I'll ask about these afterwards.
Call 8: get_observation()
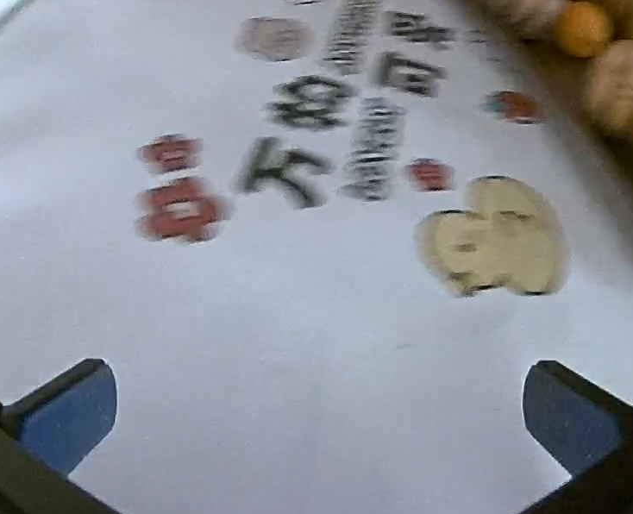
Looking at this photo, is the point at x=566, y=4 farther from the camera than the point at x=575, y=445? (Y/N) Y
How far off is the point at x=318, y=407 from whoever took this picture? ~199mm
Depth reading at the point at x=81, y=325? ~200mm
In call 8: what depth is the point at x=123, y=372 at ~194mm
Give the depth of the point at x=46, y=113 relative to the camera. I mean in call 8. ~252mm
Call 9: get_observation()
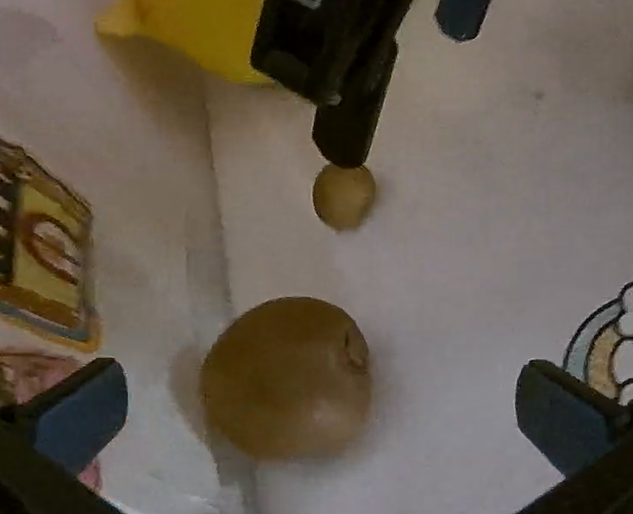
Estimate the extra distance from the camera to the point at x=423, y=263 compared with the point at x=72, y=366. ~47mm
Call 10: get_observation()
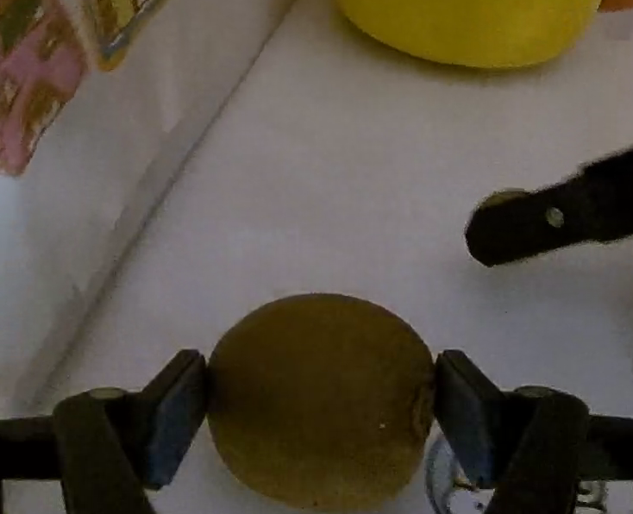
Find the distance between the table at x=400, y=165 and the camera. ~288mm
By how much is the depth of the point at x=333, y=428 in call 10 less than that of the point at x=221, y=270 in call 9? 175mm
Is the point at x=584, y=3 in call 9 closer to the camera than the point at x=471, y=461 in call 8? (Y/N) N
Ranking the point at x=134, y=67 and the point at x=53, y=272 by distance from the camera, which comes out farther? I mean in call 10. the point at x=134, y=67
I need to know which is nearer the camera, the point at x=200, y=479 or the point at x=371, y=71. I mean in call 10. the point at x=200, y=479
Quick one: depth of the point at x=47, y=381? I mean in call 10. ~190mm
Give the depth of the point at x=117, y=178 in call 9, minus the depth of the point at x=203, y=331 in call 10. 77mm
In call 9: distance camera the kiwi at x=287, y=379 ~209mm
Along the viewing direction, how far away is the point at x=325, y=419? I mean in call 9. ~211mm
